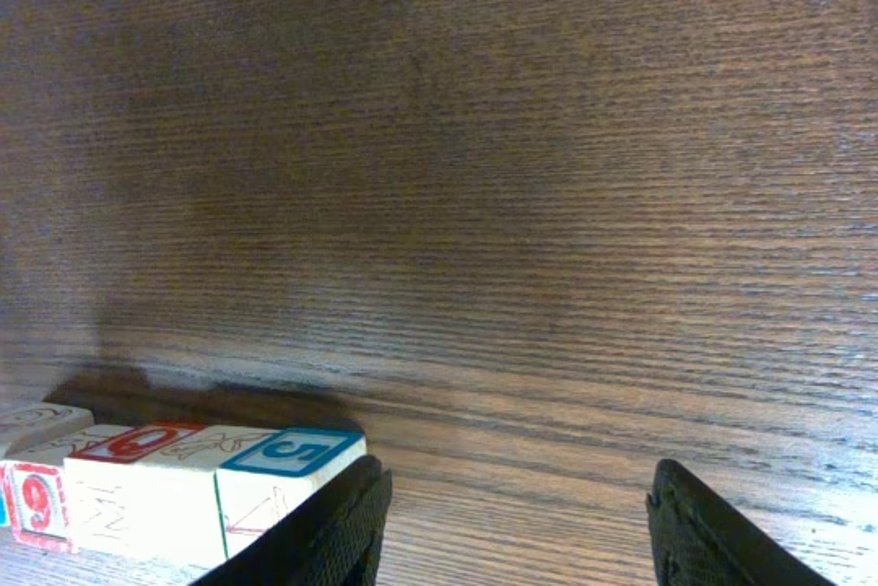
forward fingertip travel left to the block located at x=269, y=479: 3.2 centimetres
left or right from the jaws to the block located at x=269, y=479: Left
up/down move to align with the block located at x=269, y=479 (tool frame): Down: 3.1 centimetres
